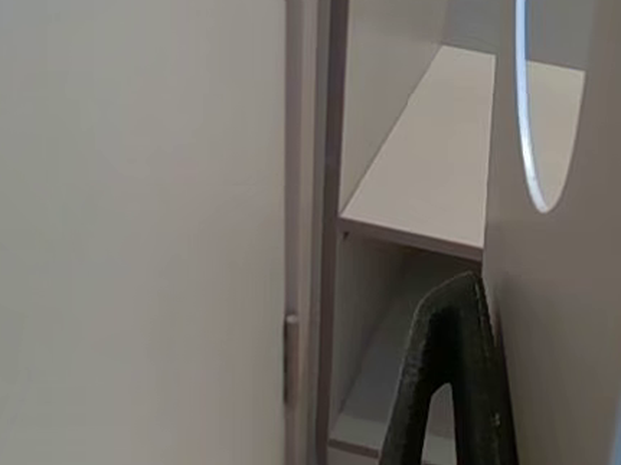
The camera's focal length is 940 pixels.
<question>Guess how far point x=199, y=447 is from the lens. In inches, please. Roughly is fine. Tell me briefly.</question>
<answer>Point x=199, y=447 is at a depth of 30 inches.</answer>
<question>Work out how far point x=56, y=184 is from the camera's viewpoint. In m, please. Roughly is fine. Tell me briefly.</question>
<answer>Point x=56, y=184 appears at a camera distance of 0.49 metres.</answer>
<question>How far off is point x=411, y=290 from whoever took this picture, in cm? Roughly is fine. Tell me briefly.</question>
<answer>From the lens, point x=411, y=290 is about 142 centimetres away.</answer>
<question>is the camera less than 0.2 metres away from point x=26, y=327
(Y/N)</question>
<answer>N</answer>
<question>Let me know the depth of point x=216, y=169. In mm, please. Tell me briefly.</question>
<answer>The camera is separated from point x=216, y=169 by 709 millimetres.</answer>
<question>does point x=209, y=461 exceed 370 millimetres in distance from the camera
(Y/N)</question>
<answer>Y</answer>
